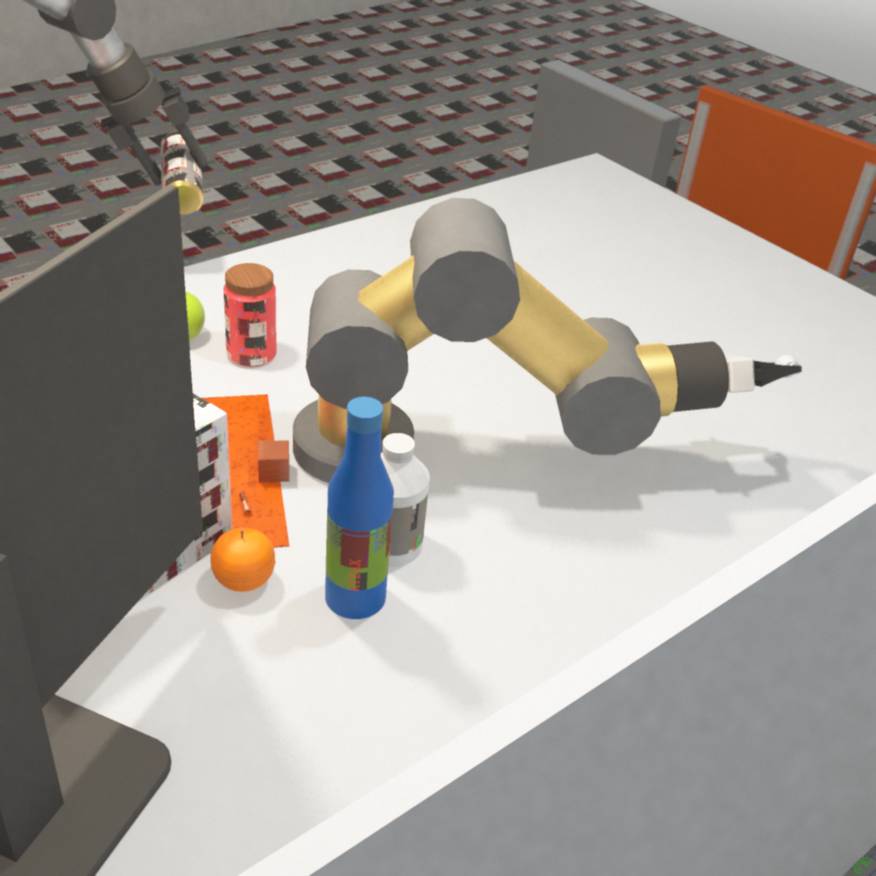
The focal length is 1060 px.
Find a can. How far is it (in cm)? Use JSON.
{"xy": [181, 173], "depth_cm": 140.1}
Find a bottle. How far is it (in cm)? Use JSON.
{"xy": [359, 518], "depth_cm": 93.7}
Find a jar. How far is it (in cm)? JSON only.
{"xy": [250, 314], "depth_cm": 127.9}
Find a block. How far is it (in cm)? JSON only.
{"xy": [273, 461], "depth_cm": 114.3}
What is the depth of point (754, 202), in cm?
227.2
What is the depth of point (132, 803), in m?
0.84
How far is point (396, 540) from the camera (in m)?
1.06
